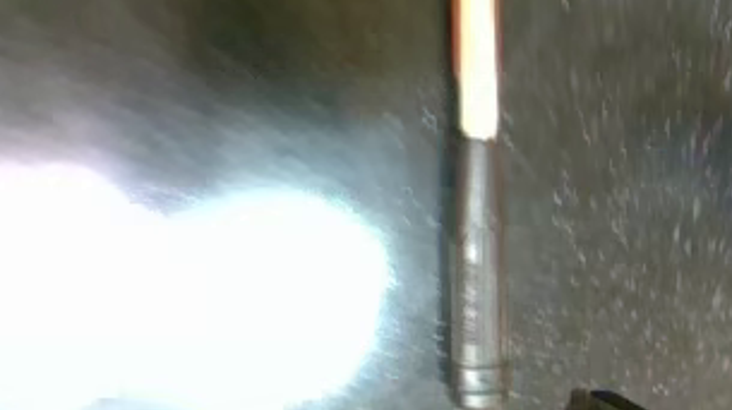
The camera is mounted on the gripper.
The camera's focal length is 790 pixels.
(1) distance camera the hammer at <474, 87>
Report lengths in cm.
Solution: 23.6 cm
(2) How far into the scene is pixel <111, 296>, counting from the camera? Report lengths in cm.
Solution: 23.1 cm
(3) Depth order question: does pixel <22, 252> come after pixel <654, 257> going away from the camera? Yes or no?
Solution: no
(4) I'm checking: pixel <548, 193> further than 32 cm from the camera? Yes or no?
Solution: no
(5) I want to know how far pixel <15, 365> is from the camera. Report lengths in cm.
Solution: 23.0 cm
(6) What's the depth to pixel <58, 238>? Report lengths in cm.
Solution: 22.5 cm
